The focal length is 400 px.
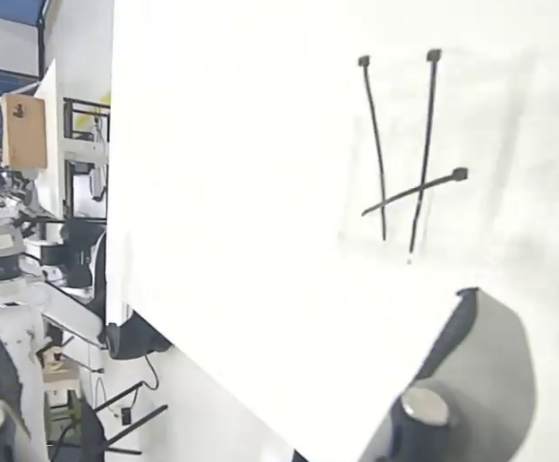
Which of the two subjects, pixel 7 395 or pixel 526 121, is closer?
pixel 7 395

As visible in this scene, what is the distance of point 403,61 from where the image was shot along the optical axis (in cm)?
25.9

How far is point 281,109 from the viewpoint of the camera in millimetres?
358

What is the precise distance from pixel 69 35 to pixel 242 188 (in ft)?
15.419

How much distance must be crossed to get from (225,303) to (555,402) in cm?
31.9

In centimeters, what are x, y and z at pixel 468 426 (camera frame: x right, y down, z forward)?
(3.6, 3.8, 7.7)

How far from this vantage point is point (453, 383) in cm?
8.2

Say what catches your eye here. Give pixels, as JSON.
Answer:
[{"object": "zip ties", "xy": [423, 158]}]

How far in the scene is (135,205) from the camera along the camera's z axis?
2.206 feet

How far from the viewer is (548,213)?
189mm

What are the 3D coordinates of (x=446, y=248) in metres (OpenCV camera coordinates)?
(0.087, 0.012, 0.225)

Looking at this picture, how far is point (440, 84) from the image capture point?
23.8cm

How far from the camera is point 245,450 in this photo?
155.5 cm

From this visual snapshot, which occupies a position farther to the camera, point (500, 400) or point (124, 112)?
point (124, 112)

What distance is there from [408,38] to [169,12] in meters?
0.394

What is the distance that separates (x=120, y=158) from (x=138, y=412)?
2550 mm

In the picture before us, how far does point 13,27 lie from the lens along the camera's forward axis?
15.411 feet
